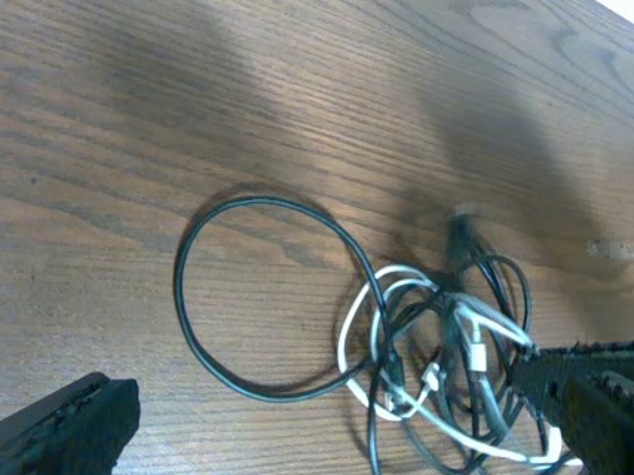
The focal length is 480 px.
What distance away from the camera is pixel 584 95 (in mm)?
483

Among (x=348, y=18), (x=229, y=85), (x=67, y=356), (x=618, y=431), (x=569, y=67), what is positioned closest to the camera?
(x=618, y=431)

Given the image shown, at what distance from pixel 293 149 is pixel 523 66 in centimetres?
27.2

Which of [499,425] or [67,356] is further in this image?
[499,425]

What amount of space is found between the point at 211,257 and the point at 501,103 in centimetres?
29.5

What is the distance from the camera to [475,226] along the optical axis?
0.371 meters

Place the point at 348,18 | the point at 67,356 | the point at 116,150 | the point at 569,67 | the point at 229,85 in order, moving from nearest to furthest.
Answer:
the point at 67,356 → the point at 116,150 → the point at 229,85 → the point at 348,18 → the point at 569,67

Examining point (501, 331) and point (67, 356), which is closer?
point (67, 356)

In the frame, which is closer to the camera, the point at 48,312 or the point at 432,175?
the point at 48,312

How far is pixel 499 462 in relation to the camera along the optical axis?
33.6 centimetres

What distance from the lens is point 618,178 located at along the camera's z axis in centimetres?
48.4

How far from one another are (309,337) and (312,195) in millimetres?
88

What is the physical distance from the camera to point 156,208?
10.30 inches

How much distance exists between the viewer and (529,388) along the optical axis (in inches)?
7.68

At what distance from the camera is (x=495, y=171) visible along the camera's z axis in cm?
39.4

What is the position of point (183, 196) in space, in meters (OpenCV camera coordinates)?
(-0.073, -0.023, 0.270)

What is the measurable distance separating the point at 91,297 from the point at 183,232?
0.181ft

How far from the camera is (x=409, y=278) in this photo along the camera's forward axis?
13.01 inches

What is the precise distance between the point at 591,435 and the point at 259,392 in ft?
0.671

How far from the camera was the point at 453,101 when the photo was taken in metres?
0.386

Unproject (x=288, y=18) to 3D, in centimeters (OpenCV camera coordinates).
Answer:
(-1.9, -14.9, 32.6)

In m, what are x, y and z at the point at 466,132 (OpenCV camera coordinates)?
(0.123, -0.086, 0.387)

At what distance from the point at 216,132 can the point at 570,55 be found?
40.5cm
